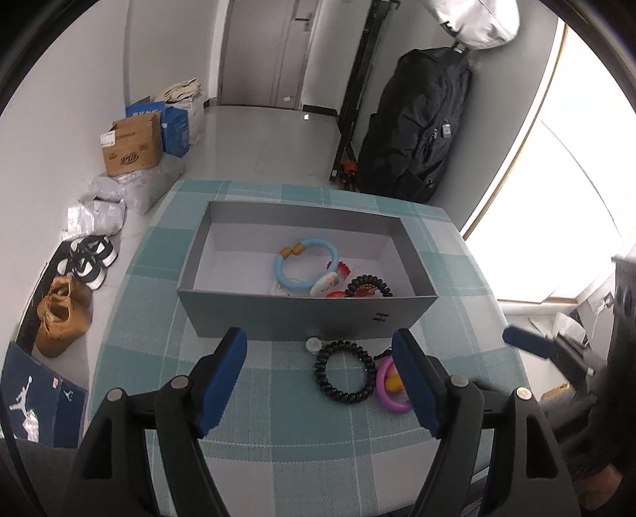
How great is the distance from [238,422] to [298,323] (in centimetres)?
8.5

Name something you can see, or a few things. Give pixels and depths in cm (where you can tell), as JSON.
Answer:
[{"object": "dark coil band", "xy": [371, 283]}, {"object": "tablecloth", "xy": [278, 438], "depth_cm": 14.0}]

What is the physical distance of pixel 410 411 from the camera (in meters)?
0.166

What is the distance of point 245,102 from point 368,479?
266.5 cm

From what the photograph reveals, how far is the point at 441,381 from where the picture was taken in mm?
72

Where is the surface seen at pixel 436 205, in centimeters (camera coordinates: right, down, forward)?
(30.1, -17.0, 55.6)

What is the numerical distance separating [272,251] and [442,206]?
1.555 ft

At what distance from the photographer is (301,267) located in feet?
0.791

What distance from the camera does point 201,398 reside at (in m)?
0.064

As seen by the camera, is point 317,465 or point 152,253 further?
point 152,253

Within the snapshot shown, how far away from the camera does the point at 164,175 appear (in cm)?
86.0

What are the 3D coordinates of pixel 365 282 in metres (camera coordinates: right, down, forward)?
(0.042, 0.009, 0.211)

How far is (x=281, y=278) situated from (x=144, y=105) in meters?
1.269

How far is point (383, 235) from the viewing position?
0.242m

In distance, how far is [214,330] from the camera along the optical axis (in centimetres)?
16.8

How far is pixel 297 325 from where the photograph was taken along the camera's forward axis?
0.171m

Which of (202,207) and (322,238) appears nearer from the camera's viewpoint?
(322,238)

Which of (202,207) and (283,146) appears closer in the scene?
(202,207)
